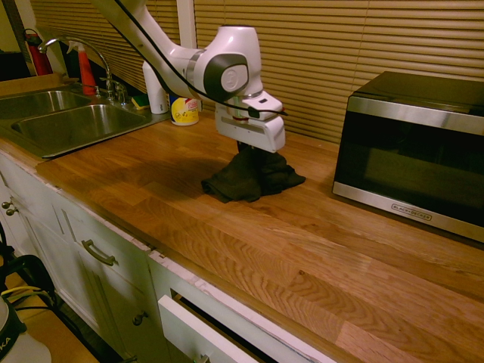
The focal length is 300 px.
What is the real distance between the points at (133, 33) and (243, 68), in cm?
19.4
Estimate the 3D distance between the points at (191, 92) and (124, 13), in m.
0.18
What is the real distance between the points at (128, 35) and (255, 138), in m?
0.31
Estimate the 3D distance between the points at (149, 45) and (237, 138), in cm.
27.8
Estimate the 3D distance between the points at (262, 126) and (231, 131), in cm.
10.8
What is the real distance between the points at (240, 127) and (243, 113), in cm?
6.1
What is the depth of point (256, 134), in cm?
66.2
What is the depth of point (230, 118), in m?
0.71
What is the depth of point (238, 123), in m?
0.69
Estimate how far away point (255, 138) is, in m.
0.67
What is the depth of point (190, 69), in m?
0.54
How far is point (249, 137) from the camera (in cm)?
68.4
